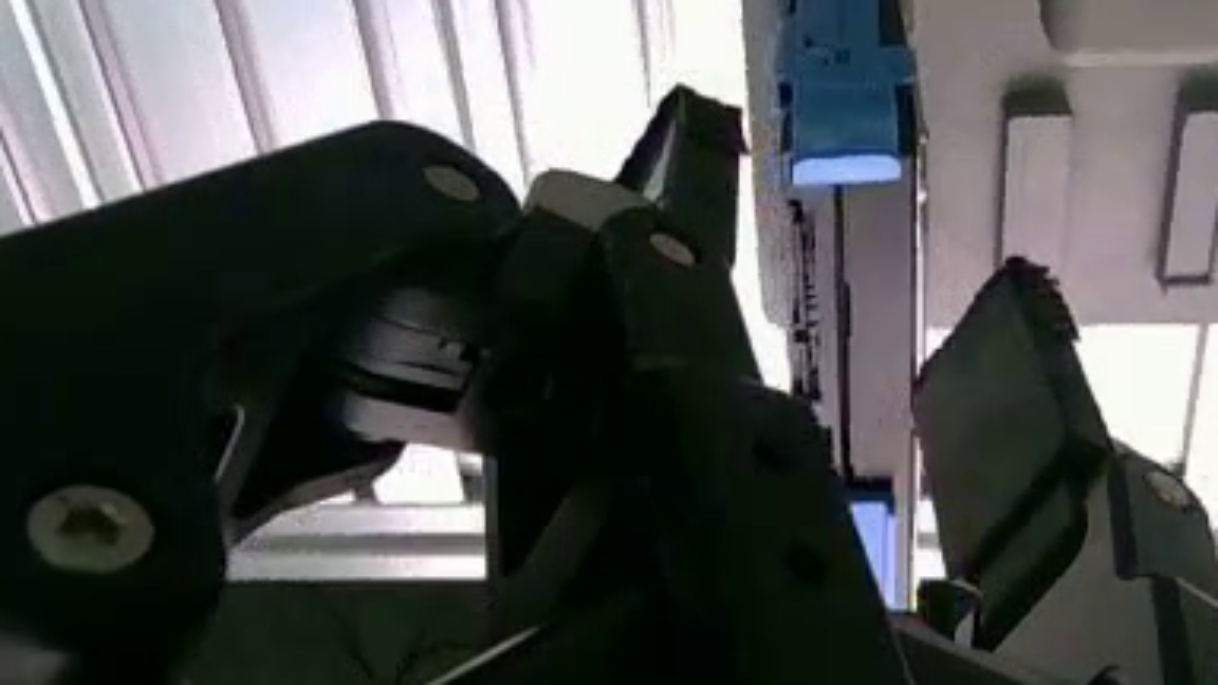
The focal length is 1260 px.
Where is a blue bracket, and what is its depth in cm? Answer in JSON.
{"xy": [845, 84], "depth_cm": 20.1}
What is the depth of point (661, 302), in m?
0.104
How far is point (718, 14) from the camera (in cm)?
34.8
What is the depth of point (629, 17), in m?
0.350
